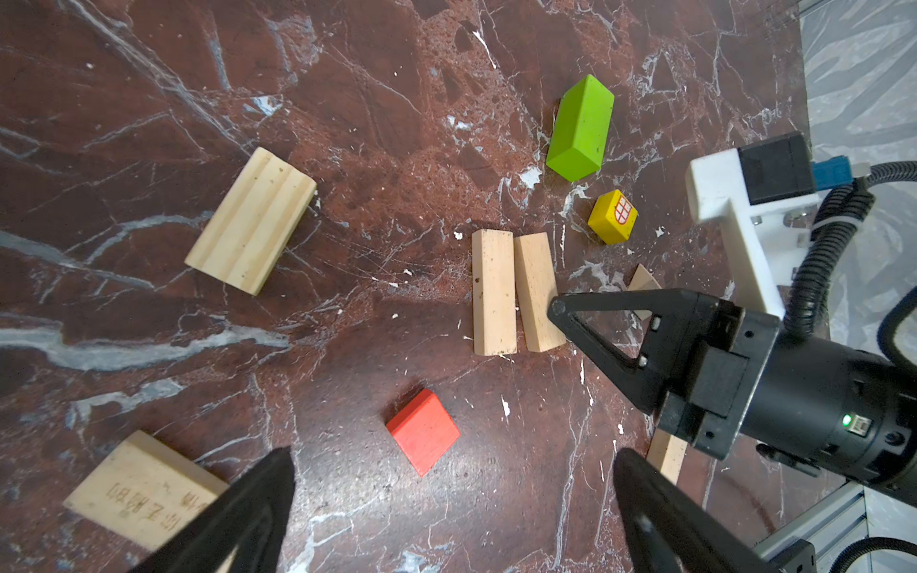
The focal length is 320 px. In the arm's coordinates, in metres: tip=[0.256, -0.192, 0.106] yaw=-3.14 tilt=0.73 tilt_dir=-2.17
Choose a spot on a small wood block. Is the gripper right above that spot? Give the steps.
Small wood block: pixel (237, 249)
Where the gripper would land: (374, 402)
Offset right in the image ≈ -0.068 m
Offset up in the image ≈ 0.072 m
Image right, in the arm's axes = (cos(yaw), sin(yaw)) = (cos(-3.14), sin(-3.14)) = (-1.000, -0.002)
Image up, in the arm's axes = (-sin(yaw), cos(yaw)) = (0.002, -1.000)
Move = offset right × image right + offset up × image up = -0.068 × (-1.000, -0.002) + 0.072 × (0.002, -1.000) = (0.068, -0.072) m
New position = tip + move = (0.256, -0.192) + (0.068, -0.072) = (0.324, -0.264) m
Length of the move = √(0.068² + (-0.072)²) = 0.099 m
Lined up (within 0.02 m)? 0.099 ≥ 0.02, so no
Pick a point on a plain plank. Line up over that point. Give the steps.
Plain plank: pixel (148, 490)
Where the gripper would land: (374, 402)
Offset right in the image ≈ -0.091 m
Offset up in the image ≈ -0.021 m
Image right, in the arm's axes = (cos(yaw), sin(yaw)) = (cos(-3.14), sin(-3.14)) = (-1.000, -0.002)
Image up, in the arm's axes = (-sin(yaw), cos(yaw)) = (0.002, -1.000)
Move = offset right × image right + offset up × image up = -0.091 × (-1.000, -0.002) + (-0.021) × (0.002, -1.000) = (0.091, 0.021) m
New position = tip + move = (0.256, -0.192) + (0.091, 0.021) = (0.347, -0.171) m
Length of the move = √(0.091² + 0.021²) = 0.093 m
Lined up to begin with (within 0.02 m)? 0.093 ≥ 0.02, so no
